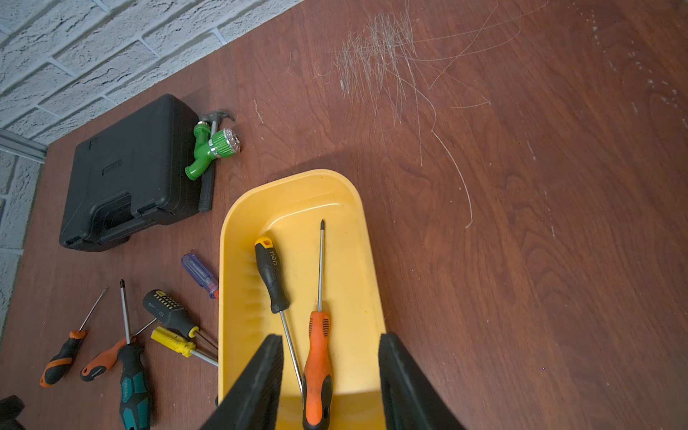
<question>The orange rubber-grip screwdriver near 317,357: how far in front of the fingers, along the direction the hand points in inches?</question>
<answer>around 4 inches</answer>
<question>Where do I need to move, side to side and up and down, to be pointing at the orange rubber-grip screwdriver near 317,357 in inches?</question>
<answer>left 1 inch; down 6 inches</answer>
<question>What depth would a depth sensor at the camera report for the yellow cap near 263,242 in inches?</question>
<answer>around 12 inches</answer>
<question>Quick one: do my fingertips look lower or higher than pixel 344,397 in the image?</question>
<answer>higher</answer>
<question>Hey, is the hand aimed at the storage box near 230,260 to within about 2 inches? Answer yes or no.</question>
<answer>no</answer>
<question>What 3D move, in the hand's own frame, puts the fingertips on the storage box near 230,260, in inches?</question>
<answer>left 5 inches, down 3 inches, forward 6 inches</answer>
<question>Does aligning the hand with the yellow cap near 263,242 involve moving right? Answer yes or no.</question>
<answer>no</answer>
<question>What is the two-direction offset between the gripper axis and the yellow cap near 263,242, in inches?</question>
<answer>left 3 inches, down 3 inches</answer>
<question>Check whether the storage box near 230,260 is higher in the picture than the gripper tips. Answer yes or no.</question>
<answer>yes</answer>
